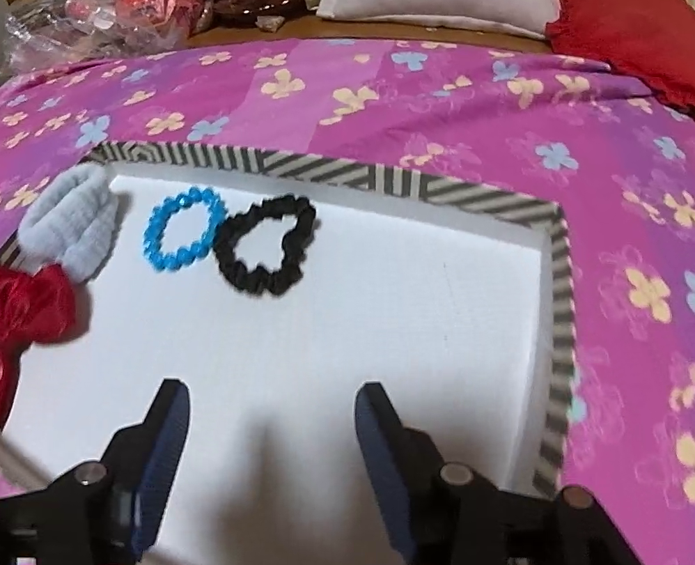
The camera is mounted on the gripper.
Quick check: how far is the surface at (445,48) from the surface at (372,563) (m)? 0.479
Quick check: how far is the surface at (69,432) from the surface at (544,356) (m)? 0.239
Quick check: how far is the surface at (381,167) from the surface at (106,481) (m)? 0.205
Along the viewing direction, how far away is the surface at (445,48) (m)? 0.425
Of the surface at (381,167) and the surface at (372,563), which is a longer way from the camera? surface at (381,167)
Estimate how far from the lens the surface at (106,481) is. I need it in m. 0.067
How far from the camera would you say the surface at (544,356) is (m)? 0.184
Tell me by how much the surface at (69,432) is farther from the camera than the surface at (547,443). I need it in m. 0.031
